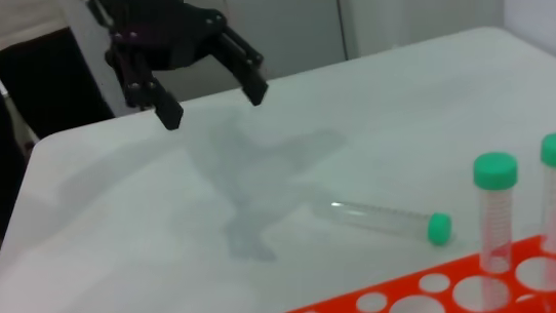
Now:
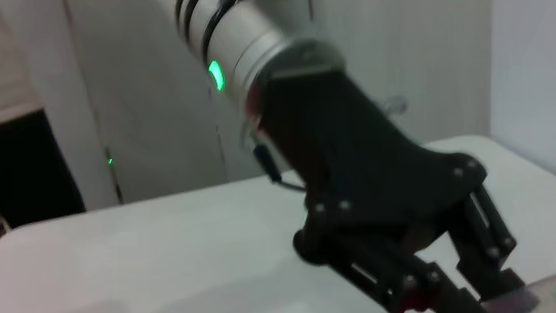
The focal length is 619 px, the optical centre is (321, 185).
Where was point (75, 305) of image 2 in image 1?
[109, 198]
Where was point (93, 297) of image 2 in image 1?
[125, 190]
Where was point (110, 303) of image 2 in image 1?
[140, 195]
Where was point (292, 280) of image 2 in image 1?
[307, 170]
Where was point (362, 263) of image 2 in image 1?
moved
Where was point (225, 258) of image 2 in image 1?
[244, 153]
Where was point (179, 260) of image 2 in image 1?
[201, 156]
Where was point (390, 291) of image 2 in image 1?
moved
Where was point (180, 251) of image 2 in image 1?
[201, 149]
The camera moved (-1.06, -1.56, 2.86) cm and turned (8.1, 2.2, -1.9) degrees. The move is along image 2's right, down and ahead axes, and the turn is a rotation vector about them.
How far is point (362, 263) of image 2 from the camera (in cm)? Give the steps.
In image 1: it moved, so can't triangulate
Depth by eye ≈ 24.7 cm
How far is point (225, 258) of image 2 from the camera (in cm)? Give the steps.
In image 1: (244, 153)
Lens distortion: small
Without the rotation = (244, 153) rotated by (-8.1, -2.2, 1.9) degrees = (219, 238)
Shift in y = 238 − 258 = -20 px
Pixels from centre = 238 − 185 = 53 px
Depth = (focal length × move down − pixels from centre × move ahead) ÷ shift = (619 × (-1.56) − 53 × 2.86) ÷ (-20) = (-965.64 − 151.58) ÷ (-20) = -1117.22 ÷ (-20) = 55.9 cm
